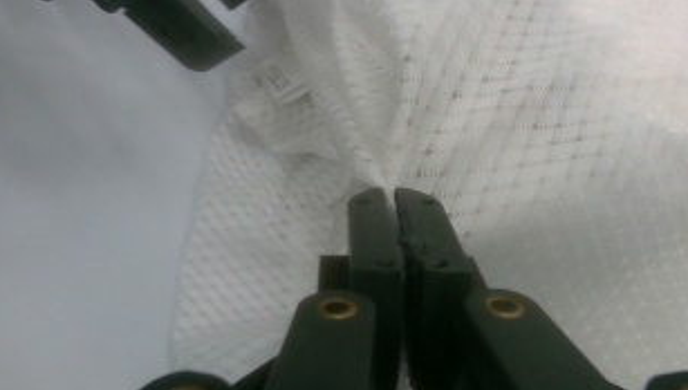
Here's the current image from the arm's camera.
How far back from the lens is the surface at (43, 252) (cm)? Format: JSON
Answer: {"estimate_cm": 21.1}
If you measured straight from the surface at (19, 245) to the surface at (43, 252) with a ruler, what would you get (cm)? Format: JSON
Answer: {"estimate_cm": 1.1}
Guess how far the surface at (516, 357) is from the lens. I need it in cm. Format: JSON
Answer: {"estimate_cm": 6.0}
Compare the depth of the surface at (473, 299) and the surface at (207, 252); which is closer to the camera? Format: JSON
Answer: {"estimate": "surface at (473, 299)"}
Would you say the surface at (19, 245) is behind the surface at (458, 364), depth-wise, from the camera's view? Format: JSON
Answer: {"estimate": true}
What's the camera depth reading for the surface at (113, 247) (cm)? Format: JSON
Answer: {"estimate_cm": 21.6}
